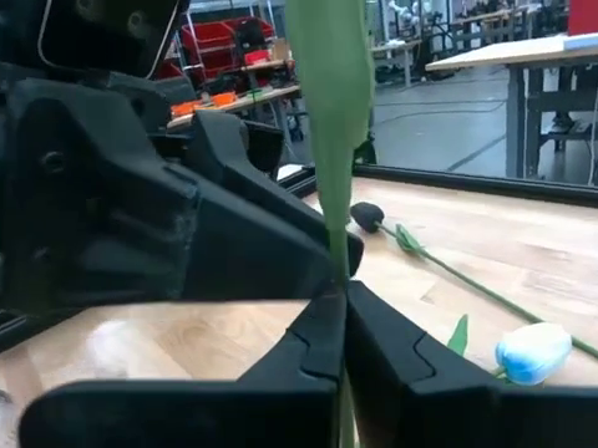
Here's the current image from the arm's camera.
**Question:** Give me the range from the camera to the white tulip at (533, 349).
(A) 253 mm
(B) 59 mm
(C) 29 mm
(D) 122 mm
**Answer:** A

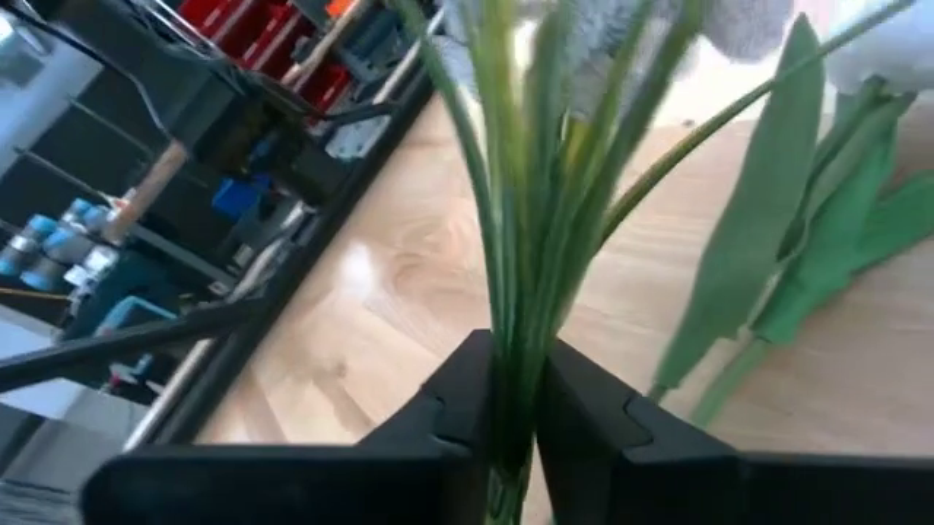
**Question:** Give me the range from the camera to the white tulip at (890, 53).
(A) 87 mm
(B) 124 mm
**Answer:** B

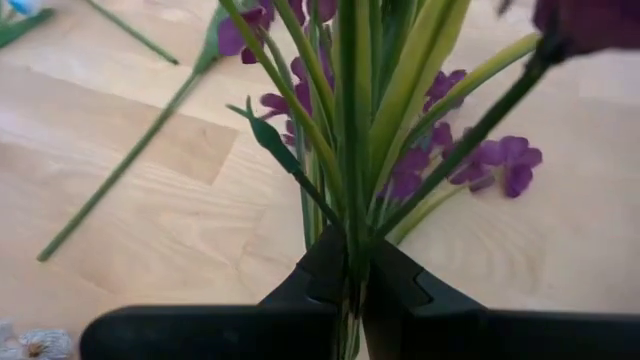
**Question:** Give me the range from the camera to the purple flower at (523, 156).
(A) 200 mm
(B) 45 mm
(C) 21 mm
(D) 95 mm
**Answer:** A

